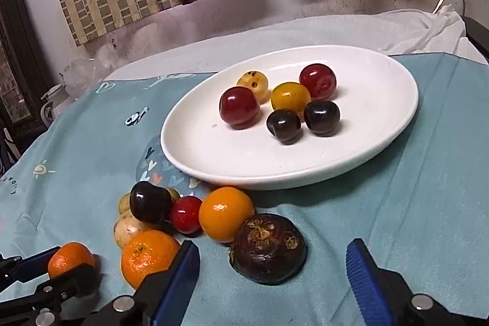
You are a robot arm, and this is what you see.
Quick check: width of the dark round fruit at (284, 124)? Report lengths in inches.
The dark round fruit at (284, 124): about 1.2 in.

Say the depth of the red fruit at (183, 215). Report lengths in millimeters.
The red fruit at (183, 215) sits about 208 mm away.

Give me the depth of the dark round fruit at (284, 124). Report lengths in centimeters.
Roughly 25.4 cm from the viewpoint.

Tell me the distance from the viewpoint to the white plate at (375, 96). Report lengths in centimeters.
It's about 28.6 cm away.

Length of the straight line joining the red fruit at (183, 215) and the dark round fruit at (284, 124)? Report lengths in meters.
I'd say 0.115 m.

